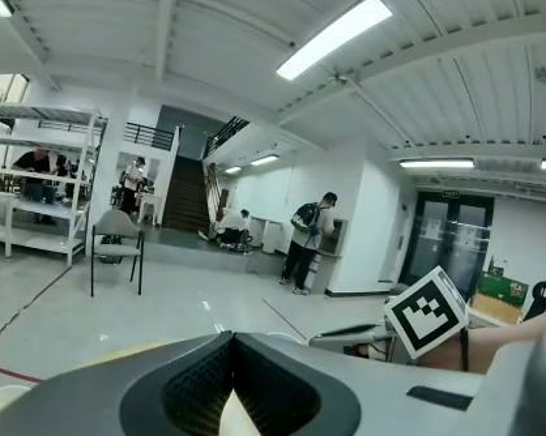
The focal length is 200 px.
Q: In terms of depth, which comes first from the camera: the spot at (230, 154) or the spot at (193, 329)?
A: the spot at (193, 329)
Q: In terms of depth, which comes first from the camera: the spot at (259, 312) or the spot at (303, 127)?
A: the spot at (259, 312)
Q: In terms of depth, which comes first from the camera: the spot at (252, 235) or the spot at (50, 218)?
A: the spot at (50, 218)
Q: Please report the distance between the lens and the spot at (315, 192). In m, please.
A: 4.29 m
